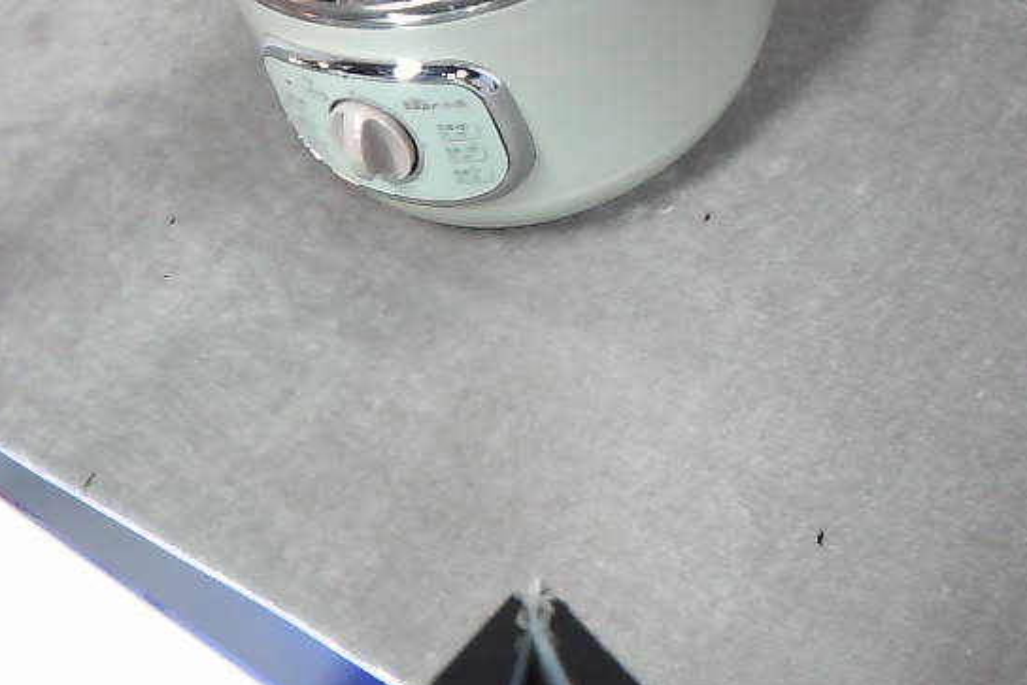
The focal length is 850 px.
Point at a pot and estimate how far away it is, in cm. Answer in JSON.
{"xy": [527, 97], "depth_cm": 32.9}
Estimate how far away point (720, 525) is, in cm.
34.4
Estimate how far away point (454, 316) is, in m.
0.41
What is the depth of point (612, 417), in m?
0.37
